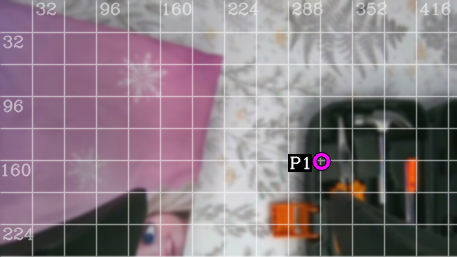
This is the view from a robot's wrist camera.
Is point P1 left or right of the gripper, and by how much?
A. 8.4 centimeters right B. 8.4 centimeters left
A.
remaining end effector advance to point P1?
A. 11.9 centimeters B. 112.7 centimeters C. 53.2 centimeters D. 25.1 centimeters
A.
